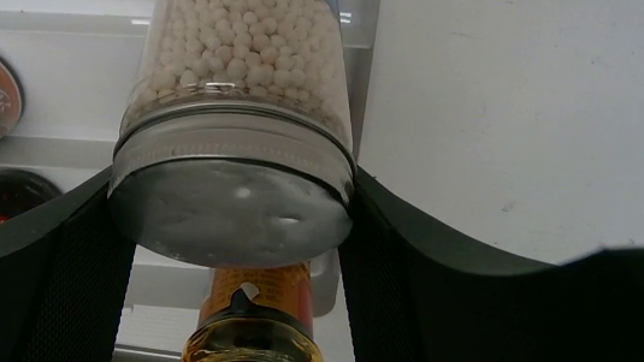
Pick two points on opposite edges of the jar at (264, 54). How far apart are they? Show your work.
Physical size ≈ 5.8 cm
Opposite edges: (146, 45), (343, 60)
Size in the image = √((343 - 146)² + (60 - 45)²) = 198 px
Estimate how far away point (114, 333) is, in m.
0.120
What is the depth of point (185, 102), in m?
0.113
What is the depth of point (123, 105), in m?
0.282
